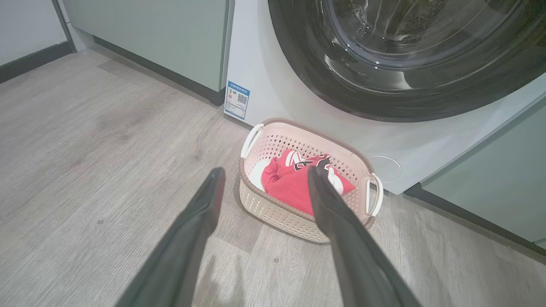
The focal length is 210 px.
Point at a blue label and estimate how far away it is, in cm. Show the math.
Position in the image: (236, 100)
Endpoints: (225, 98), (247, 103)
Apparent span = sqrt((247 - 225)^2 + (103 - 98)^2) = 23 px
Physical span ≈ 7.1 cm
Depth = focal length * physical span / apparent span = 210 * 7.1 / 23 = 64.8 cm
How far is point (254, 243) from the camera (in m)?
0.481
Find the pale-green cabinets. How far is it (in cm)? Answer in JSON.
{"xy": [171, 39], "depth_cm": 56.8}
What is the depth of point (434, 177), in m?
0.575
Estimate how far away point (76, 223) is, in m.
0.411
